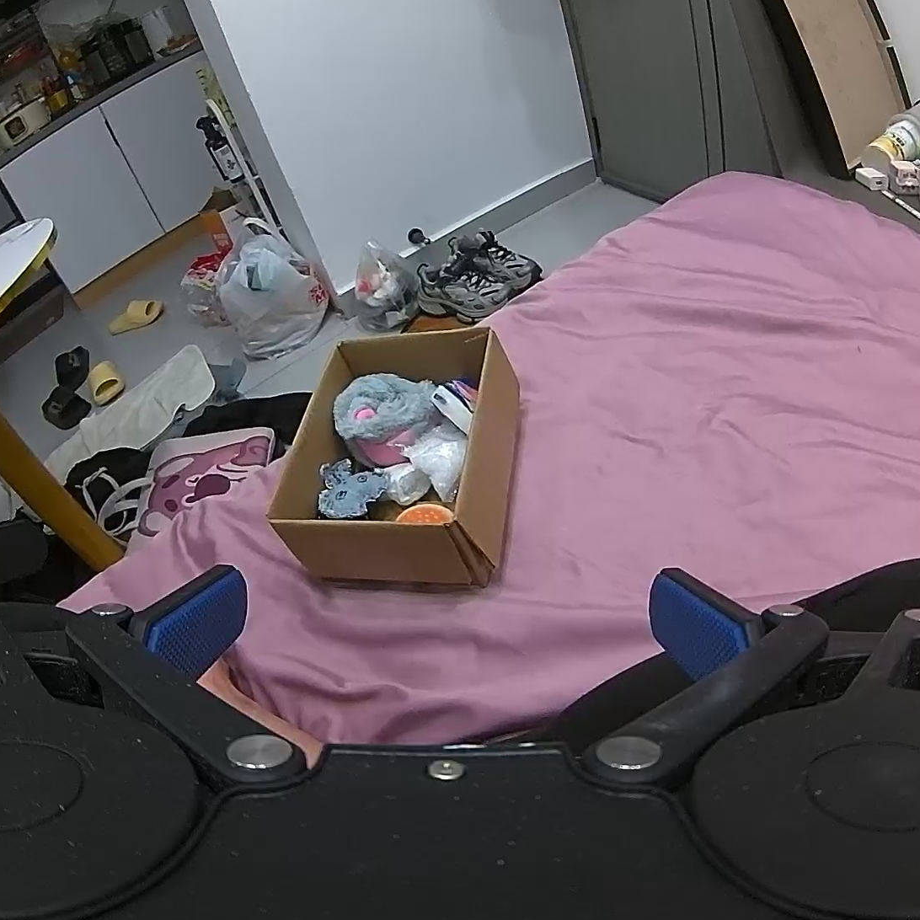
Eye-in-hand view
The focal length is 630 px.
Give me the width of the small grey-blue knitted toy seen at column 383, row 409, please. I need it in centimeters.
About 8.4 cm, judging by the image.
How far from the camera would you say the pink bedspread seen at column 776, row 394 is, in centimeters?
48.8 cm from the camera.
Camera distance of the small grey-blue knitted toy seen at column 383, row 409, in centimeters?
Depth: 54.1 cm.
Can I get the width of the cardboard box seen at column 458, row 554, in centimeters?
Around 17.4 cm, I'd say.
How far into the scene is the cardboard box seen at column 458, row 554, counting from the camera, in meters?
I'd estimate 0.419 m.
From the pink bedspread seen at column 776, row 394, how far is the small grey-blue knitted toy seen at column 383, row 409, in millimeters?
Close to 341 mm.
